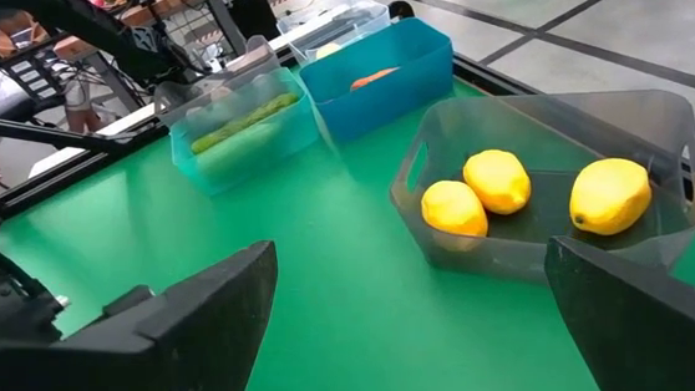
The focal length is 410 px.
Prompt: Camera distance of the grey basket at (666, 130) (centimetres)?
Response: Somewhere near 28.9 cm.

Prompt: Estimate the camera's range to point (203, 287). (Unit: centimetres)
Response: Roughly 8.0 cm.

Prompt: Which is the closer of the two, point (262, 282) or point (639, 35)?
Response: Point (262, 282), it seems.

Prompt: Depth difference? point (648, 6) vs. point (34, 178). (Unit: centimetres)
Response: That's about 143.3 cm.

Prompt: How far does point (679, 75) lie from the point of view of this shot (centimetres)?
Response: Around 173.1 cm.

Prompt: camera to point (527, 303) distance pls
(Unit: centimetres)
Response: Estimated at 30.3 cm.

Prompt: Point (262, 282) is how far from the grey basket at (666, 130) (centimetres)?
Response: They're about 32.9 cm apart.

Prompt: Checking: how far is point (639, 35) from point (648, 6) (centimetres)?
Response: It comes to 32.4 cm.

